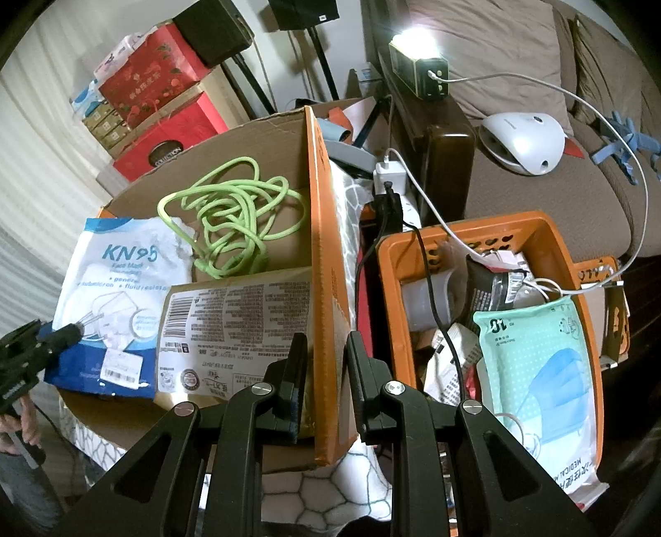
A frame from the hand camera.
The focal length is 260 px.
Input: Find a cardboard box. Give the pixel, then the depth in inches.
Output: [314, 248], 4.4 inches
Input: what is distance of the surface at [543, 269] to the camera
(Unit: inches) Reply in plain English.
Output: The camera is 10.0 inches from the surface at [543, 269].
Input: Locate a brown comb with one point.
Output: I can't find the brown comb in this picture.
